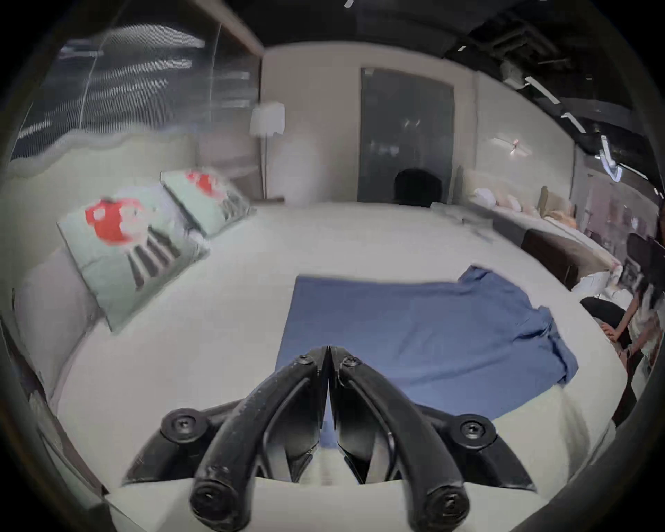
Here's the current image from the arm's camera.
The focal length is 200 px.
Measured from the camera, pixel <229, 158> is 162 centimetres away.
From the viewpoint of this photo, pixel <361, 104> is 205 centimetres away.
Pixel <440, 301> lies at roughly 38 centimetres from the camera.
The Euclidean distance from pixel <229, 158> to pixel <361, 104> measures 185 centimetres.
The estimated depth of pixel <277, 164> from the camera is 243 centimetres.
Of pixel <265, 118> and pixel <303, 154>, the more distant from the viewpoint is pixel <303, 154>.
